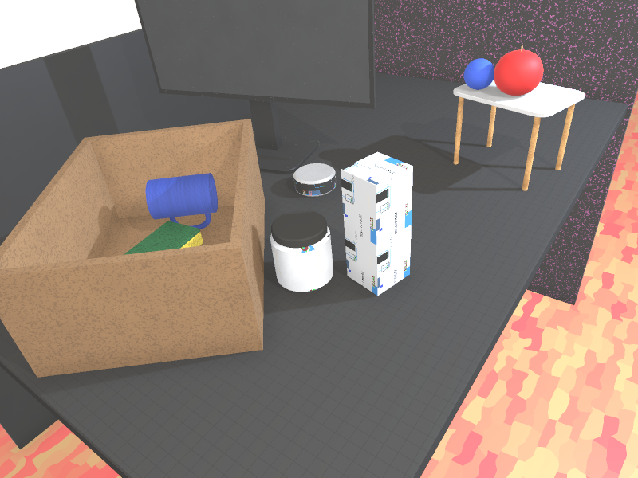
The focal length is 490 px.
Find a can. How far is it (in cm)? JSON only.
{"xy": [314, 179], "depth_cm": 95.9}
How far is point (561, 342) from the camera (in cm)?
148.4
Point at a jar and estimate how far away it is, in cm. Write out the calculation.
Position in the image: (301, 250)
Endpoints: (296, 210), (307, 291)
Apparent size = sqrt((307 - 296)^2 + (291 - 210)^2) = 82 px
Physical size ≈ 12.2 cm
Depth = focal length * physical size / apparent size = 490 * 12.2 / 82 = 72.9 cm
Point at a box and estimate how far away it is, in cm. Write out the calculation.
Position in the image: (377, 221)
Endpoints: (376, 152), (376, 295)
Apparent size = 295 - 152 = 143 px
Physical size ≈ 20.6 cm
Depth = focal length * physical size / apparent size = 490 * 20.6 / 143 = 70.6 cm
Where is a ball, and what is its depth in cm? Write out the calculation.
Position in the image: (479, 74)
Endpoints: (479, 59), (479, 89)
Apparent size = 89 - 59 = 30 px
Physical size ≈ 5.4 cm
Depth = focal length * physical size / apparent size = 490 * 5.4 / 30 = 88.2 cm
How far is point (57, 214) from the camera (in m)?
0.722
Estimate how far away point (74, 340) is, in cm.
61.5
